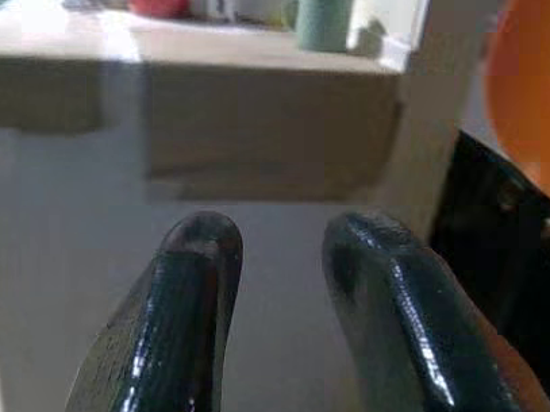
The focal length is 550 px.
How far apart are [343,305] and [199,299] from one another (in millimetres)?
35

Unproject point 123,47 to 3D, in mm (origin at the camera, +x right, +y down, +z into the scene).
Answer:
(-192, -200, 682)

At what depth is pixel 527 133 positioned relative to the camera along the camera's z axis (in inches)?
11.55

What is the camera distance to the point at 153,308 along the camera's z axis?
6.8 centimetres

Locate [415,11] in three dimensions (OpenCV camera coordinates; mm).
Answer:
(183, -255, 725)

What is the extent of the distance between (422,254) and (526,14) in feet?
0.850

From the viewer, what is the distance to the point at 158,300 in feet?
0.226

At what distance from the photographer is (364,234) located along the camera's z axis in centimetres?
8.8

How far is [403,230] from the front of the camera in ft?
0.289

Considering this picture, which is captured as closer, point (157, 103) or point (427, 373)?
point (427, 373)

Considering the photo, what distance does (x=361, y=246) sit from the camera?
3.41 inches

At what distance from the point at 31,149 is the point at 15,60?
114 mm

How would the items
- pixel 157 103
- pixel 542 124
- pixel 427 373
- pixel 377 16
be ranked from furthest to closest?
pixel 377 16 > pixel 157 103 > pixel 542 124 > pixel 427 373

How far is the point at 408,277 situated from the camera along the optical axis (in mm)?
74

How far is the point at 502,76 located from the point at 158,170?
1.585 feet

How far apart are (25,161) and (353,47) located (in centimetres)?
51.1

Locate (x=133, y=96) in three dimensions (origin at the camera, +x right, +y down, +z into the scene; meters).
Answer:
(-0.170, -0.131, 0.647)

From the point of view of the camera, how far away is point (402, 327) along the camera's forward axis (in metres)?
0.070

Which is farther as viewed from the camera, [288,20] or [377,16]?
[288,20]

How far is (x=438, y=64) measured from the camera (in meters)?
0.728

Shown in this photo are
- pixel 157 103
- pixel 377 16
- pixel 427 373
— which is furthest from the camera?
pixel 377 16

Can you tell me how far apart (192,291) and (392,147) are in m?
0.733

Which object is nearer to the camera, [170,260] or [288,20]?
[170,260]
